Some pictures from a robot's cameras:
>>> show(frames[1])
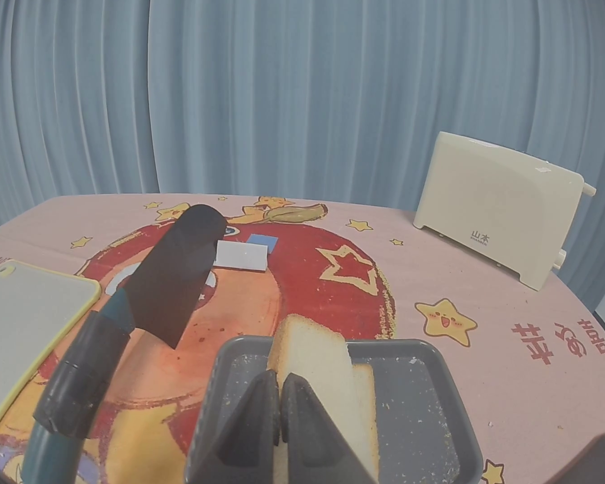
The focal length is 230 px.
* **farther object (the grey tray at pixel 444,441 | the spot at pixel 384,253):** the spot at pixel 384,253
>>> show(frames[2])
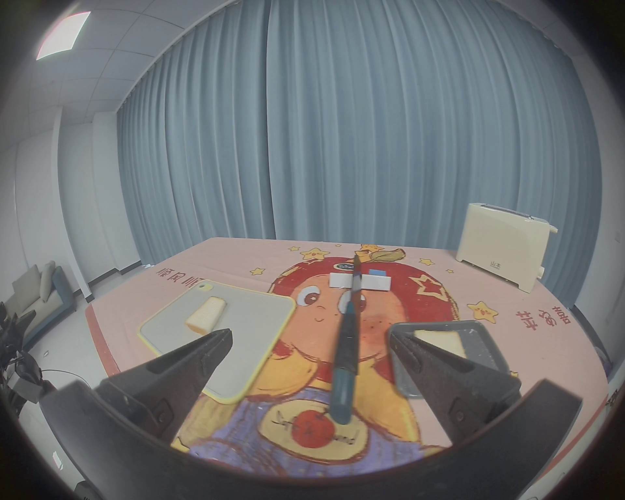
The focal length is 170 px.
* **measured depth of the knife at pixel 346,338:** 16 cm
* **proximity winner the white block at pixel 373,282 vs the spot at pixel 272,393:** the spot at pixel 272,393
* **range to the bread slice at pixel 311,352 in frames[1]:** 10 cm
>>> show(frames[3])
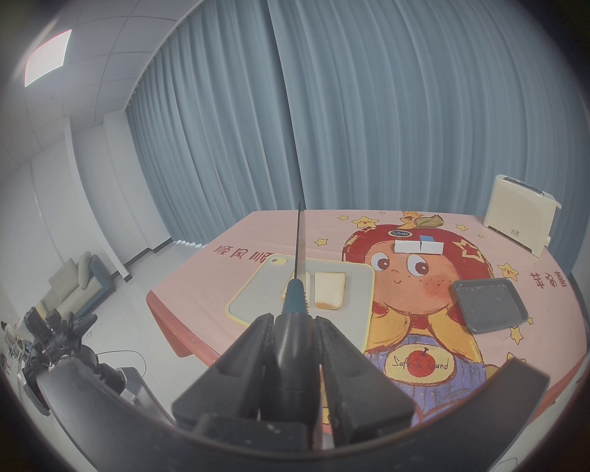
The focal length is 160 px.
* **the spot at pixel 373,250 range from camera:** 36 cm
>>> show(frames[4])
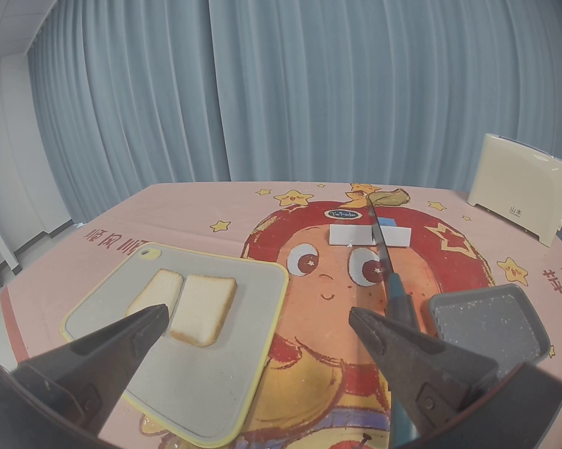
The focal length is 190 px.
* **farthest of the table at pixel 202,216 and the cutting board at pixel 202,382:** the table
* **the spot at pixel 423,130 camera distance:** 73 cm
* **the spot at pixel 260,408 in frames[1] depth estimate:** 6 cm
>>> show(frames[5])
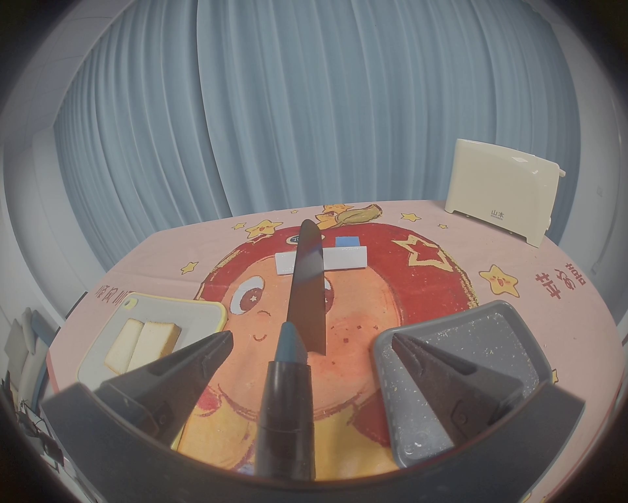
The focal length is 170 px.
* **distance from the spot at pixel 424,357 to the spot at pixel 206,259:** 33 cm
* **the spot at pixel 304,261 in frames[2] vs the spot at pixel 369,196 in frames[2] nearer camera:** the spot at pixel 304,261 in frames[2]
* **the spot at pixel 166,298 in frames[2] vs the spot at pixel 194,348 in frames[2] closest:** the spot at pixel 194,348 in frames[2]
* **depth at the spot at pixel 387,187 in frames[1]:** 92 cm
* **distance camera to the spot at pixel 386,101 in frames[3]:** 64 cm
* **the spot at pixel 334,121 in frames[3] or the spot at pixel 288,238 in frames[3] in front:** the spot at pixel 288,238 in frames[3]
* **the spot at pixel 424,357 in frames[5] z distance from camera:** 6 cm
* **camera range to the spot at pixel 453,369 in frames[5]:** 5 cm
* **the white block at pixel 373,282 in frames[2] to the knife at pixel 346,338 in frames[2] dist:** 17 cm
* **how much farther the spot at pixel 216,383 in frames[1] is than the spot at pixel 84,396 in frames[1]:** 5 cm
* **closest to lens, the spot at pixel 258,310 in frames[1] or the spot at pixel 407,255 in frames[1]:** the spot at pixel 258,310 in frames[1]
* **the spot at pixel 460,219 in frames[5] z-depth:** 28 cm
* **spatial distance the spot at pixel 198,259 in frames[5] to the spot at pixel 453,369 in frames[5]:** 37 cm
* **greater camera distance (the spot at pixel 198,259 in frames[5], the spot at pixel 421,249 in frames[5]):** the spot at pixel 198,259 in frames[5]
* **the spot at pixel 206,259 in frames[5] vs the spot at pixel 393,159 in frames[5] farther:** the spot at pixel 393,159 in frames[5]
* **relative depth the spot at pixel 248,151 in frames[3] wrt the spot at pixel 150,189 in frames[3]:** -103 cm
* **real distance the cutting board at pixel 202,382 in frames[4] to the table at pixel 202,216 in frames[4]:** 30 cm
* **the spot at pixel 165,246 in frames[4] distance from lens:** 28 cm
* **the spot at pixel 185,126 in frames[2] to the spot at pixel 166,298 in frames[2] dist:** 161 cm
